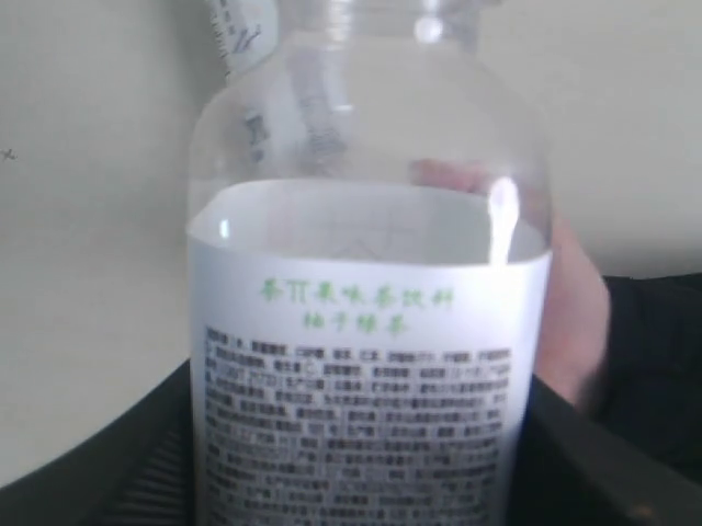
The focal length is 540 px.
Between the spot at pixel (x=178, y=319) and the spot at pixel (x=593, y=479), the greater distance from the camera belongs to the spot at pixel (x=178, y=319).
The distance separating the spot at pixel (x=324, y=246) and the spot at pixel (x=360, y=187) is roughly 0.011 m.
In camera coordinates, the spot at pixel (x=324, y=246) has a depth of 0.080 m.
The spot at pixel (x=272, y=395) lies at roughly 0.082 m from the camera.
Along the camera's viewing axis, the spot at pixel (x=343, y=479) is 0.083 m out.
